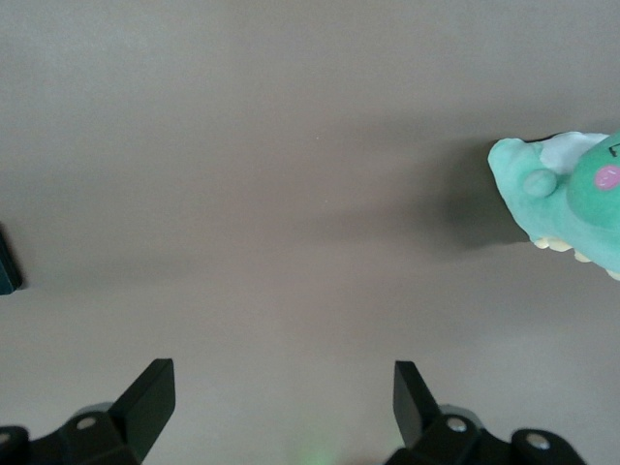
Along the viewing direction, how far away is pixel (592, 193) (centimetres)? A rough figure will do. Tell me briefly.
Along the camera's viewing axis, pixel (592, 193) is 28cm out.
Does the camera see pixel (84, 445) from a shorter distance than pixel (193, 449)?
Yep
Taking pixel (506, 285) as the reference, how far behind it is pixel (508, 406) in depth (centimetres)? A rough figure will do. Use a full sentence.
The additional distance from the camera to pixel (508, 406), beyond pixel (506, 285), is 9cm.
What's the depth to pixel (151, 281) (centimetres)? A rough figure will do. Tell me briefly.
In this image, the depth of pixel (151, 281) is roughly 44cm.
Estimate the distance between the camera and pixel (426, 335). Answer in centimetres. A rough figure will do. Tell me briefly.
Judging by eye, pixel (426, 335) is 50cm from the camera.
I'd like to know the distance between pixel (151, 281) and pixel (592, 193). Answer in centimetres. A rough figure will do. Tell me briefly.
The 3D distance between pixel (151, 281) and pixel (592, 193) comes to 44cm.
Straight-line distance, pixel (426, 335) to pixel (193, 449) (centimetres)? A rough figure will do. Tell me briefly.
A string stretched from pixel (426, 335) to pixel (193, 449) would measure 38cm.
